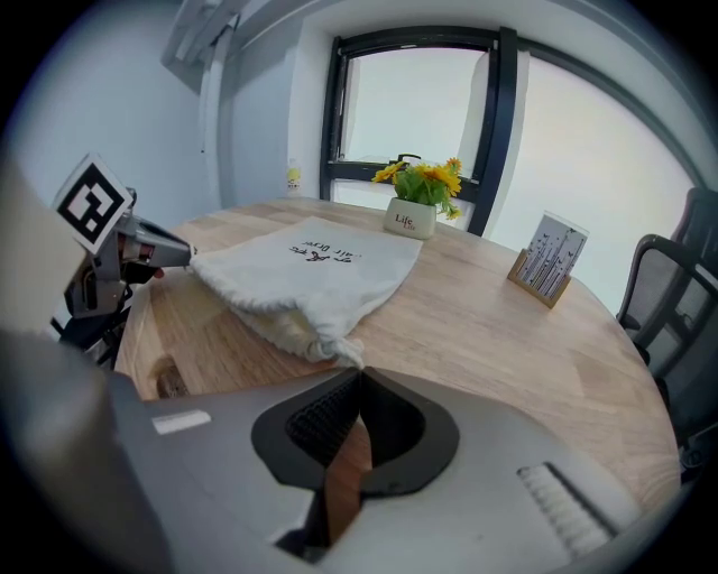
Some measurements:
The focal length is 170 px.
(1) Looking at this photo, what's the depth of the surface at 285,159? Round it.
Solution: Its depth is about 70 cm.
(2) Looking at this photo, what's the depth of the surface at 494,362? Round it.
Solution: Its depth is about 12 cm.
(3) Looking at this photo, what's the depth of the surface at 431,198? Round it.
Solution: Its depth is about 32 cm.
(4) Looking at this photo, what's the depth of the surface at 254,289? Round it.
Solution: Its depth is about 16 cm.
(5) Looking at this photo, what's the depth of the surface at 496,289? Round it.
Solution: Its depth is about 22 cm.
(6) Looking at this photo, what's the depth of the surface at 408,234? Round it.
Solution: Its depth is about 36 cm.
